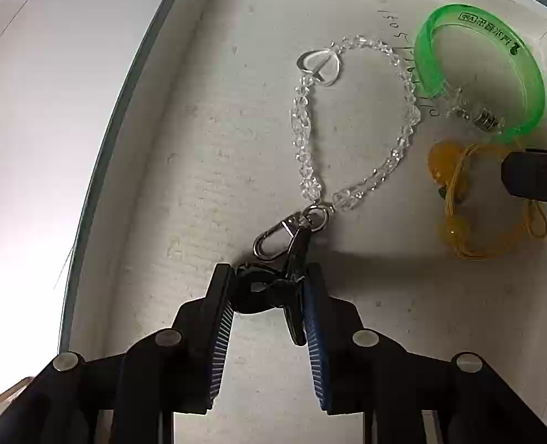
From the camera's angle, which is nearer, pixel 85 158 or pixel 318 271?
pixel 318 271

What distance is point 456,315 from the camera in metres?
0.127

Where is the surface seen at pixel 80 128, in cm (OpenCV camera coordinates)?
(-47.2, -21.9, 71.4)

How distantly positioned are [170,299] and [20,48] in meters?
1.097

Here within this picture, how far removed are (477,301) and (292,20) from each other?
0.154 m

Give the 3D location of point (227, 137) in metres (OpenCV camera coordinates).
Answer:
(-0.019, -0.034, 0.137)

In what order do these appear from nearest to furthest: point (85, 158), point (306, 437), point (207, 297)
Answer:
1. point (207, 297)
2. point (306, 437)
3. point (85, 158)

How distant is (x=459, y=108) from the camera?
134 mm

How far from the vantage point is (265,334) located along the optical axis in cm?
12.8

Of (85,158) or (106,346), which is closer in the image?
(106,346)

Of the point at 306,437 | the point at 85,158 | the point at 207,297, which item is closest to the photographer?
the point at 207,297

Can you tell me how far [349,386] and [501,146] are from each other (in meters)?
0.126

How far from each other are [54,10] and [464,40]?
1130 millimetres

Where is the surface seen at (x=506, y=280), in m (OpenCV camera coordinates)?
(0.105, 0.029, 0.128)

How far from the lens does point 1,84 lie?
0.722 m

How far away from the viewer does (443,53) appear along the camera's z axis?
0.454 feet

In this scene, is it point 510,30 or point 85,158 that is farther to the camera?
point 85,158

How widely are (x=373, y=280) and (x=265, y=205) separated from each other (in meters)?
0.052

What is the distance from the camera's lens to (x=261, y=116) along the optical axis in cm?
13.7

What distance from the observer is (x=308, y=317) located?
101 millimetres

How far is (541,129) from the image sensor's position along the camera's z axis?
5.28 inches

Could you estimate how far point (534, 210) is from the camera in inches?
5.11

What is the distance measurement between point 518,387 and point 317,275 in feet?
0.420
